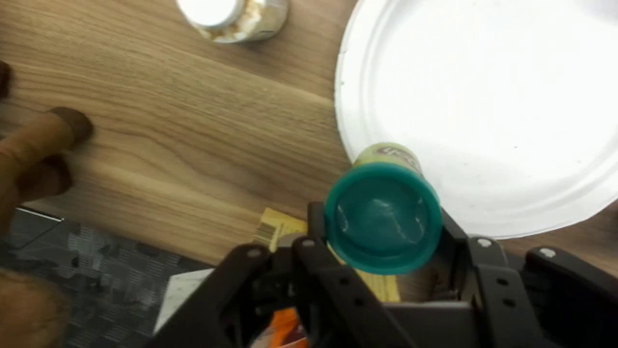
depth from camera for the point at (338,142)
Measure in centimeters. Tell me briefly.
It's about 26.5 centimetres away.
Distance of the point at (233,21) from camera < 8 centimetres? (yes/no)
no
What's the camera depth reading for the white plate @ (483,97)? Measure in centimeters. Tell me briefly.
24.3 centimetres from the camera.
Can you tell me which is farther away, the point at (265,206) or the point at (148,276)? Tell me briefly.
The point at (148,276) is further.
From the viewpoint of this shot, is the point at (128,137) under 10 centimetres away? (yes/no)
no
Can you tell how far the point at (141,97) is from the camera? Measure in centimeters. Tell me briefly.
Around 26.6 centimetres.
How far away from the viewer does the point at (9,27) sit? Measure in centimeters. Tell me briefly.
25.6 centimetres, roughly.
